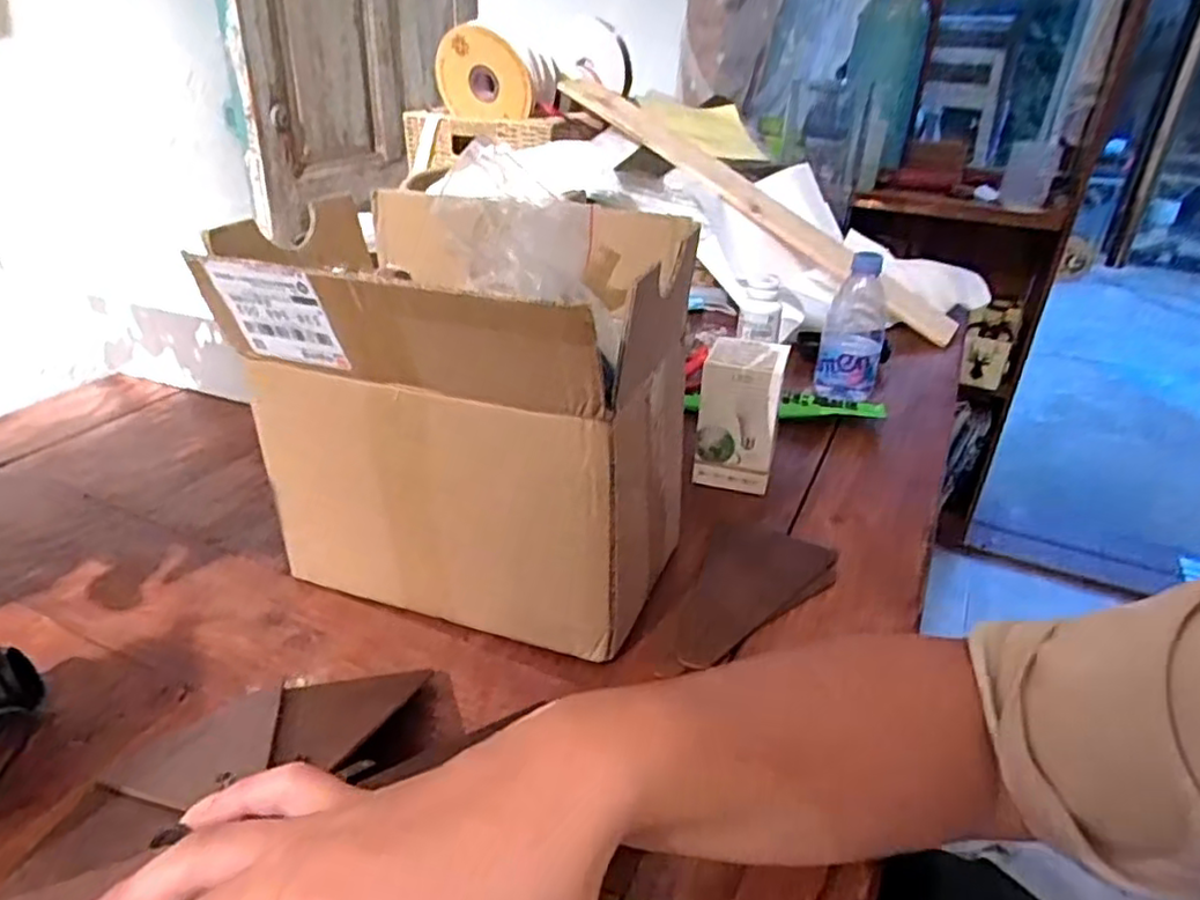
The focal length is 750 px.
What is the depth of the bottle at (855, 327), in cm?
81.3
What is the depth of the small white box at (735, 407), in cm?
66.4
